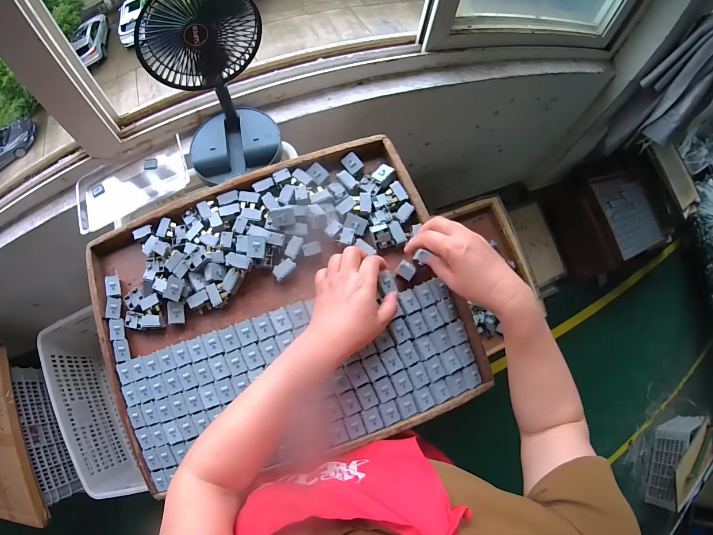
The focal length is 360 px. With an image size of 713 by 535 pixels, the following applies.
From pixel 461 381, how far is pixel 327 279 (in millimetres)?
225

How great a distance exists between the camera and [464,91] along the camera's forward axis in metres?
0.738

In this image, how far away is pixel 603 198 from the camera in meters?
1.374

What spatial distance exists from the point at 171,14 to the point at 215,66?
0.147 meters

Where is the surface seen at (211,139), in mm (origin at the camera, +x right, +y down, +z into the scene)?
(-251, -228, 559)

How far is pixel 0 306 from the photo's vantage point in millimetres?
686

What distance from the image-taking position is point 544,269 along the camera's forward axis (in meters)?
1.575

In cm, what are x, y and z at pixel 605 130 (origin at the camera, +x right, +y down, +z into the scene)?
(103.7, -54.1, 110.0)

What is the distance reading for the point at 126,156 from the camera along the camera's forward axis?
1.813 feet

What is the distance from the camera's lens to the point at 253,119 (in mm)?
580

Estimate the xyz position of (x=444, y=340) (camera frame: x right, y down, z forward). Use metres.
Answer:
(0.117, 0.095, 0.451)

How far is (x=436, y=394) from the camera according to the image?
431 mm

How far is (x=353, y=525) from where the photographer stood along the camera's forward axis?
232 mm

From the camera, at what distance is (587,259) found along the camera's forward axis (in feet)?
4.954

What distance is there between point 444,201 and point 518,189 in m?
0.688

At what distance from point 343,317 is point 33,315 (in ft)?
4.122
